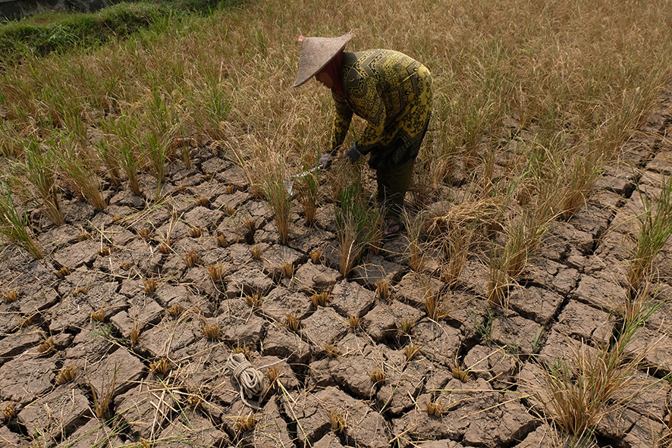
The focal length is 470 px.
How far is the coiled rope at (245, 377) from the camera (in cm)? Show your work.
Edges: (229, 355), (259, 408)
Physical span ≈ 28.4 cm
Span in the image = √((259 - 229)² + (408 - 355)²) = 61 px
Distance from the camera = focal length · physical span / span in the image = 470 · 28.4 / 61 = 218.8 cm
